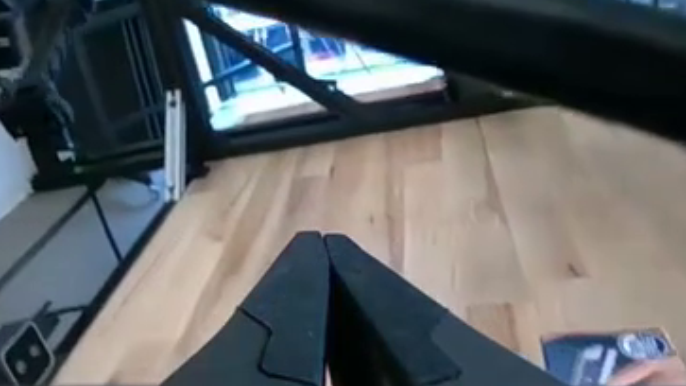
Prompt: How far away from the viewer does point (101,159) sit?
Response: It's 88.8 cm away.

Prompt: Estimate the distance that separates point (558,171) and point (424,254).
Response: The distance is about 17.3 cm.

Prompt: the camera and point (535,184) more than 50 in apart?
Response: Nope

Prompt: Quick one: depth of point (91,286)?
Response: Its depth is about 58.4 cm.

